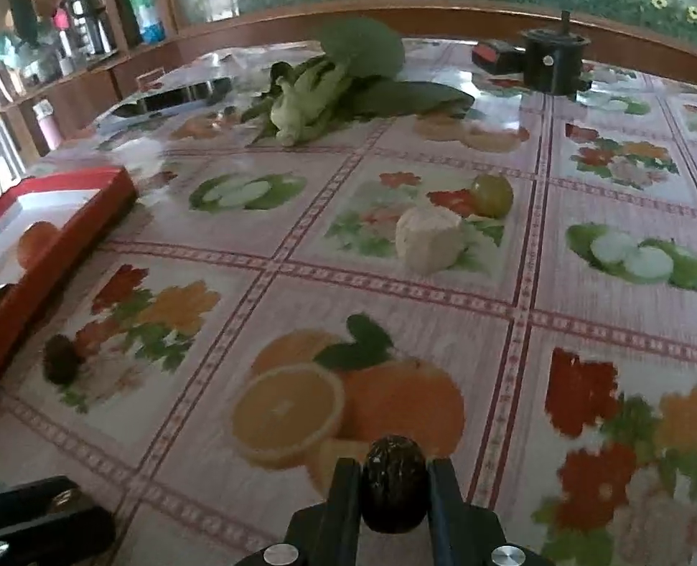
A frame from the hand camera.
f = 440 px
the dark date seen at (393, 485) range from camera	4 in
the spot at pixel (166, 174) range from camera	13 in
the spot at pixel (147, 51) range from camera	49 in
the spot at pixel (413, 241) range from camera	8 in
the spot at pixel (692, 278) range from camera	7 in
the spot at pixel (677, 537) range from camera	4 in
